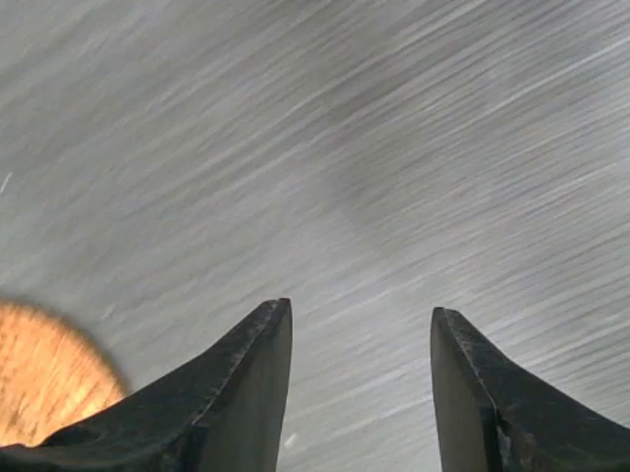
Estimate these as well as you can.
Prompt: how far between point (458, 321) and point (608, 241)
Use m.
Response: 0.114 meters

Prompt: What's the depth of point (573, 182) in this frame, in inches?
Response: 8.4 inches

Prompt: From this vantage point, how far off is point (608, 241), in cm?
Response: 21.6 centimeters

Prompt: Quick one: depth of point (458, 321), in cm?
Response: 13.0 centimeters

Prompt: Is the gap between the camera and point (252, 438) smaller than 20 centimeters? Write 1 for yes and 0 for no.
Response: 1

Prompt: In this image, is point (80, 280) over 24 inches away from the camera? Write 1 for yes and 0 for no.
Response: 0

